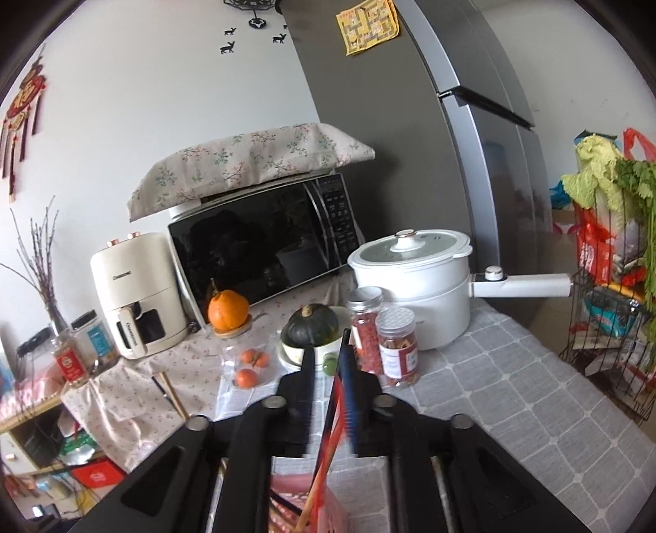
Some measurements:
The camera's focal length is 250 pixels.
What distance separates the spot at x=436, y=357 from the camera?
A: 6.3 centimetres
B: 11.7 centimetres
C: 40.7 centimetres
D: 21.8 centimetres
C

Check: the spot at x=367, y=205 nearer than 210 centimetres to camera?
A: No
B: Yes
B

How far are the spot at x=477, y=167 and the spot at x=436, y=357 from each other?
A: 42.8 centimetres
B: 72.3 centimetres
A

